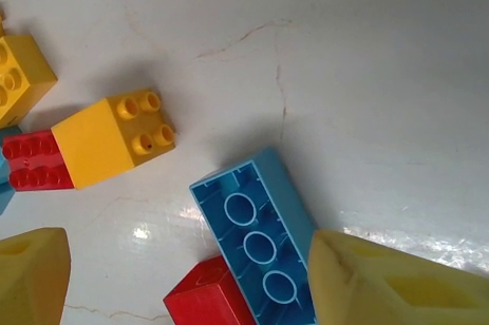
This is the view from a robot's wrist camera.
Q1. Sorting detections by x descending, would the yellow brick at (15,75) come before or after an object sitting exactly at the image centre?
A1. After.

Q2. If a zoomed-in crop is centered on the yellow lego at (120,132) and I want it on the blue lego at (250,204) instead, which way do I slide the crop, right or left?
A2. Right.

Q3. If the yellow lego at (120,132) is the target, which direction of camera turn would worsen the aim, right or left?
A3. Right.

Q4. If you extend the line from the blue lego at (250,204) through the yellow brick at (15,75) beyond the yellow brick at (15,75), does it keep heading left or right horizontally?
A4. Left.

